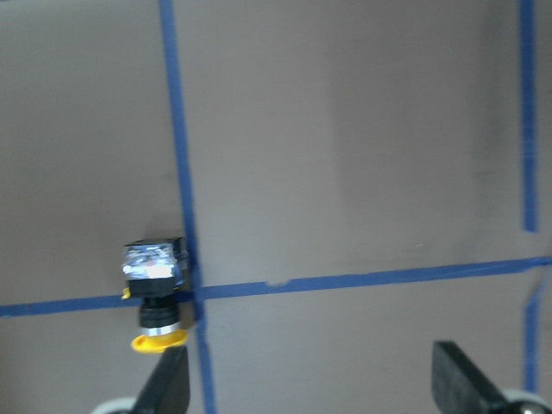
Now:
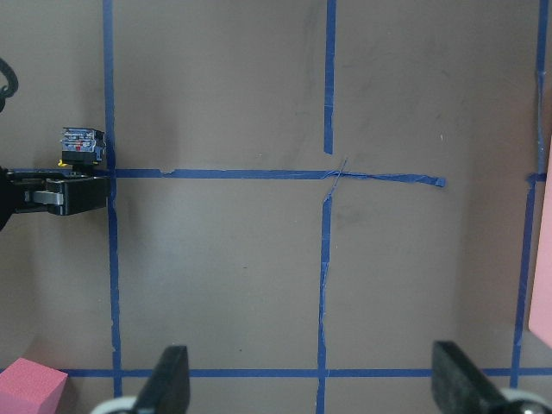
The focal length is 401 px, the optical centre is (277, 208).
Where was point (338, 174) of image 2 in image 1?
[548, 263]
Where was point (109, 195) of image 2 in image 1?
[198, 325]
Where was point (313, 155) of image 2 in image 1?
[506, 237]
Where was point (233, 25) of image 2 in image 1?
[361, 50]
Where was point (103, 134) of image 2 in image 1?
[183, 239]
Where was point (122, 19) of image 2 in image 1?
[190, 65]
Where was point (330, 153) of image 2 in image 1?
[534, 230]
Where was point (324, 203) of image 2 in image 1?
[527, 310]
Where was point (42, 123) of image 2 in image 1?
[91, 233]
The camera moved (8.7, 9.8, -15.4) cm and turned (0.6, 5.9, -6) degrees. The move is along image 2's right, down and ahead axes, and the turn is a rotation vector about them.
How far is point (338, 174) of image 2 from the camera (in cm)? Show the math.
In image 1: (548, 263)
Lens distortion: small
With the camera's turn undone = (548, 263) rotated by (-0.6, -5.9, 6) degrees = (485, 288)
Parallax in x = 485 - 338 = 147 px
Pixels from centre = 485 - 277 = 208 px
Depth = (focal length × move right - pixels from centre × move ahead) / parallax = (401 × 8.7 - 208 × (-15.4)) / 147 = (3488.7 - (-3203.2)) / 147 = 6691.9 / 147 = 45.5 cm
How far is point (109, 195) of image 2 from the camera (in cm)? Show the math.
In image 1: (198, 325)
Lens distortion: small
With the camera's turn undone = (198, 325) rotated by (-0.6, -5.9, 6) degrees = (141, 322)
Parallax in y = 322 - 195 = 127 px
Pixels from centre = 322 - 208 = 114 px
Depth = (focal length × move down - pixels from centre × move ahead) / parallax = (401 × 9.8 - 114 × (-15.4)) / 127 = (3929.8 - (-1755.6)) / 127 = 5685.4 / 127 = 44.8 cm
